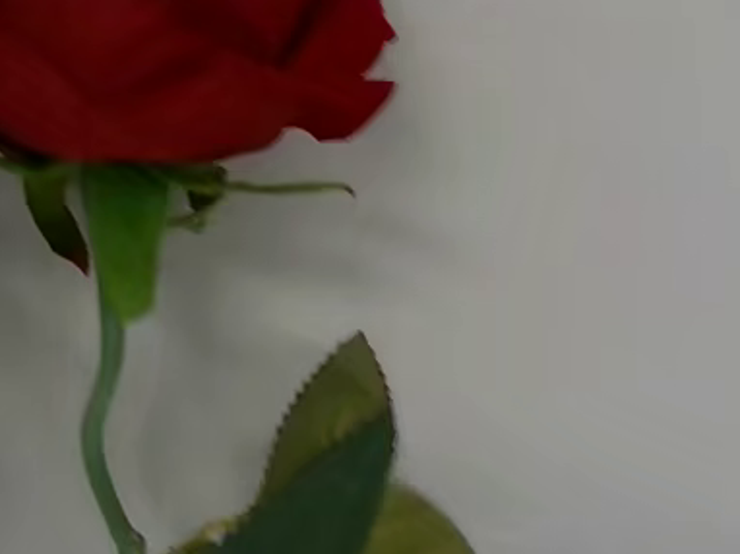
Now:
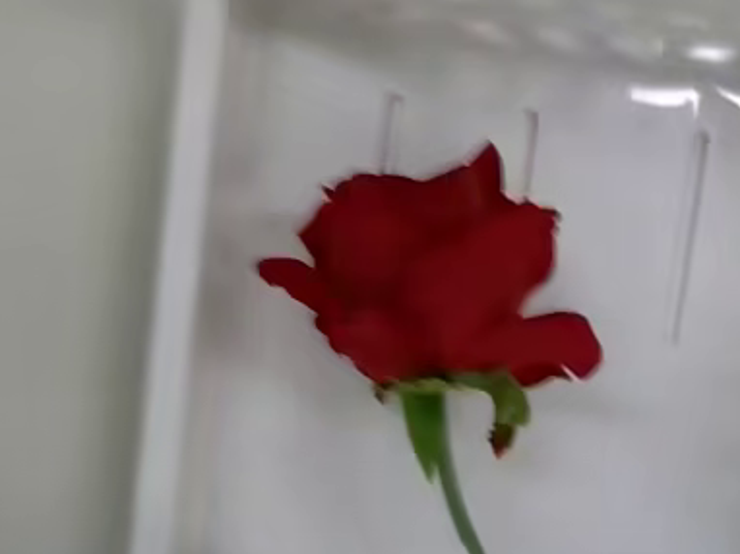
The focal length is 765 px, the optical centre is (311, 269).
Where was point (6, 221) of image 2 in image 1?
out of view
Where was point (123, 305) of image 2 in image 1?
out of view
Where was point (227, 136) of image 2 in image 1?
out of view
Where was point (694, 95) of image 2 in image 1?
out of view
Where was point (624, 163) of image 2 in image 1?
out of view
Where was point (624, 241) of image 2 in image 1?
out of view
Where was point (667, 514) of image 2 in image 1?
out of view
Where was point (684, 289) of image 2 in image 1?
out of view
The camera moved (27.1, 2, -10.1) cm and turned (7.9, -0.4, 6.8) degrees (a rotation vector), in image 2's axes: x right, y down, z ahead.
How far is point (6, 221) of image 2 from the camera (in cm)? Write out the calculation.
In image 1: out of view, so can't triangulate
Estimated depth ~ 27.6 cm
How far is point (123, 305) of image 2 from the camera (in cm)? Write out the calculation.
In image 1: out of view, so can't triangulate
Estimated depth ~ 27.7 cm
